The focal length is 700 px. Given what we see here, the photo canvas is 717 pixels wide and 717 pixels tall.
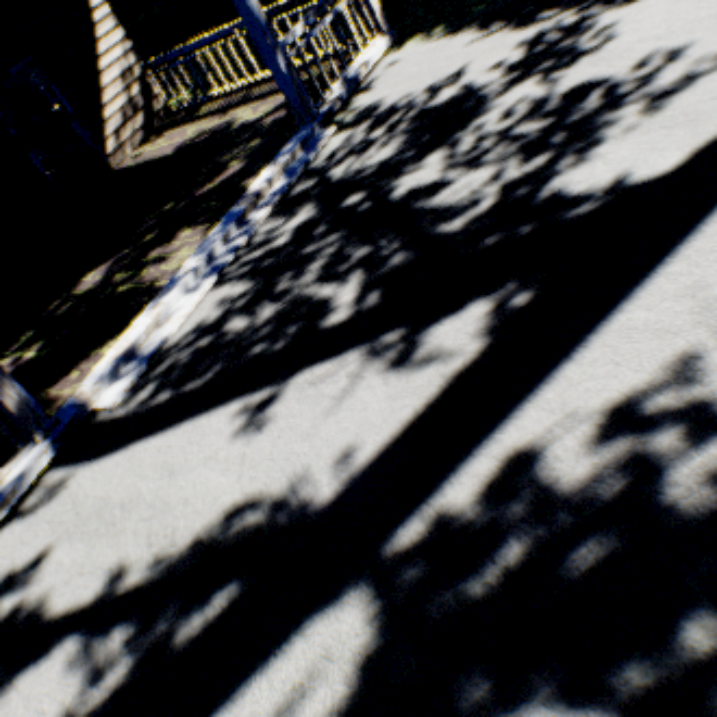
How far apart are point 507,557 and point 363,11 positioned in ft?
27.9

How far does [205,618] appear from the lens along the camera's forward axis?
12.6 ft

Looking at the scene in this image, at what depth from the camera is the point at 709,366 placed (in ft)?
11.8

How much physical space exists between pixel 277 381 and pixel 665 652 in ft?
9.78

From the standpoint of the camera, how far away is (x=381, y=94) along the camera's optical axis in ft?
28.1

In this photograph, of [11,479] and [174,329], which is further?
[174,329]

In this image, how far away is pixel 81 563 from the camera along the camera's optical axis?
4577mm

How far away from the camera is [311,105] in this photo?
27.5 feet

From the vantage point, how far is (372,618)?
3417 millimetres

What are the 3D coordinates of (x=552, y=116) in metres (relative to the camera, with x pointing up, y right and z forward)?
(2.18, 1.70, 6.14)

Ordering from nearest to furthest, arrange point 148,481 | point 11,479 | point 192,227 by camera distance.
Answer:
point 148,481, point 11,479, point 192,227

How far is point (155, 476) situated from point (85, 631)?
108cm

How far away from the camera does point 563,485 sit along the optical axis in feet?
11.4

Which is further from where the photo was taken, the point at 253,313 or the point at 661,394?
the point at 253,313

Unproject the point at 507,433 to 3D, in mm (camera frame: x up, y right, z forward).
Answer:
(-366, 760, 3844)

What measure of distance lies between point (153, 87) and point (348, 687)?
11894 millimetres

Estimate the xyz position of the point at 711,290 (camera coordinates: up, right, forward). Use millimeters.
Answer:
(401, 1885, 3942)

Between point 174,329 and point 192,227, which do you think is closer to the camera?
point 174,329

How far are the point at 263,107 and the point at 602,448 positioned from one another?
27.3 feet

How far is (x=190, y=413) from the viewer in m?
5.27

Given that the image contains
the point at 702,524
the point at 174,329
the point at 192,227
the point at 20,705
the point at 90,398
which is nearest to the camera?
the point at 702,524

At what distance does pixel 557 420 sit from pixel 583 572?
0.84 meters

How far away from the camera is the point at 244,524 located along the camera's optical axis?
13.8ft
